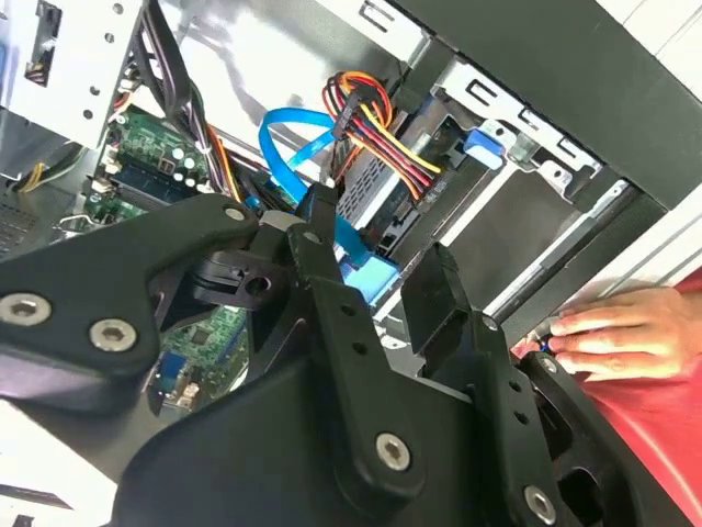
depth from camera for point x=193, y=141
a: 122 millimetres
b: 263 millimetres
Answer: b
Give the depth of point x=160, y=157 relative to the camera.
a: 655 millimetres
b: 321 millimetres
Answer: b
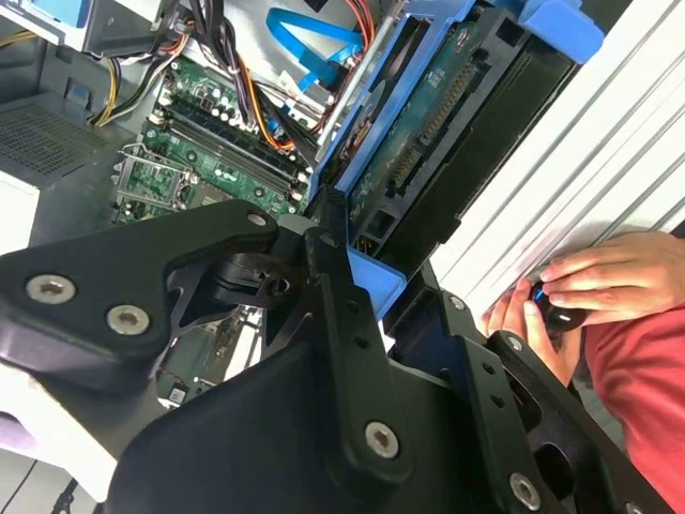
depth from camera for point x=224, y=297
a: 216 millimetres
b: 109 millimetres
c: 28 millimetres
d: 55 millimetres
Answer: b
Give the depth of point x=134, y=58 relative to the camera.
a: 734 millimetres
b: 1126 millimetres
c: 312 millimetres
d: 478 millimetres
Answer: c
